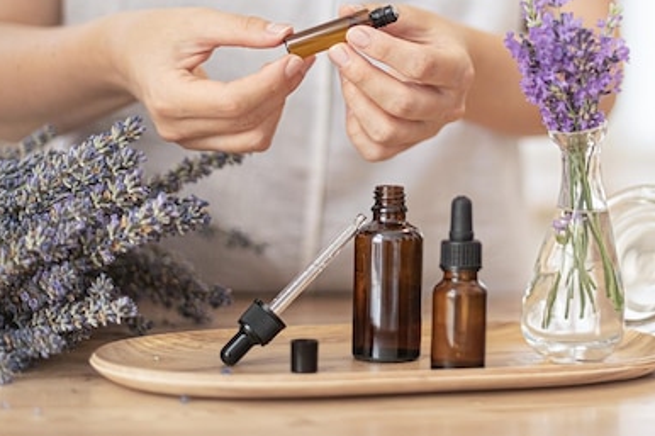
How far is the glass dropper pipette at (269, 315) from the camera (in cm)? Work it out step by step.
Edges: (221, 362), (367, 216)
True size ≈ 14.4 cm
Apparent size = √((367 - 221)² + (362 - 216)²) = 206 px
Focal length ≈ 1320 px
Depth = focal length · true size / apparent size = 1320 · 14.4 / 206 = 92.3 cm
